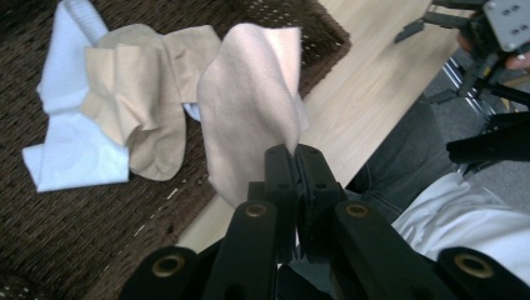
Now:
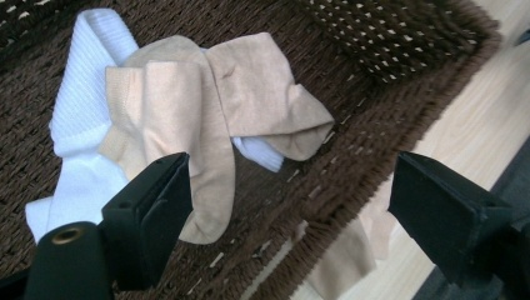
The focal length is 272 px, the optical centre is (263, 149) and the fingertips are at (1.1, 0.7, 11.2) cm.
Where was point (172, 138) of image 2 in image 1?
[137, 102]
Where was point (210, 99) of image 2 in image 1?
[166, 74]
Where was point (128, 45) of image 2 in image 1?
[99, 28]
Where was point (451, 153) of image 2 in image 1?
[351, 120]
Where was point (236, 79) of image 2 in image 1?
[186, 59]
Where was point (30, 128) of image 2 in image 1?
[20, 91]
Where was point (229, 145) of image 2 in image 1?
[181, 109]
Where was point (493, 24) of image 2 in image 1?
[345, 35]
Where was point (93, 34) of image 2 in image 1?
[71, 18]
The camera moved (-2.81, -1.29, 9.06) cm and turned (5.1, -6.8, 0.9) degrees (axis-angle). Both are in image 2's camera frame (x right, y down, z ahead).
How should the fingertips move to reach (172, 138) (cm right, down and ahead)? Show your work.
Match in image 1: (137, 102)
Lens distortion: small
With the camera's turn undone = (137, 102) rotated by (-5.1, 6.8, -0.9) degrees = (175, 130)
Shift in y = 130 - 138 = -8 px, too small to triangulate
Depth ≈ 18.4 cm
Right of the camera = (x - centre x) * depth / focal length = (172 - 263) * 18.4 / 272 = -6.2 cm
Down from the camera = (y - centre y) * depth / focal length = (138 - 149) * 18.4 / 272 = -0.7 cm
From the fingertips = (right, down, depth) - fingertips = (-6.2, -0.7, 18.4) - (1.1, 0.7, 11.2) = (-7.3, -1.4, 7.2) cm
Between the fingers? no
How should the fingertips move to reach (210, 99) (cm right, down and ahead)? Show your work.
Match in image 1: (166, 74)
Lens distortion: small
With the camera's turn undone = (166, 74) rotated by (-5.1, 6.8, -0.9) degrees = (202, 103)
Shift in x = 202 - 210 = -8 px, too small to triangulate
Depth ≈ 21.5 cm
Right of the camera = (x - centre x) * depth / focal length = (210 - 263) * 21.5 / 272 = -4.2 cm
Down from the camera = (y - centre y) * depth / focal length = (99 - 149) * 21.5 / 272 = -4.0 cm
From the fingertips = (right, down, depth) - fingertips = (-4.2, -4.0, 21.5) - (1.1, 0.7, 11.2) = (-5.3, -4.7, 10.3) cm
Between the fingers? no
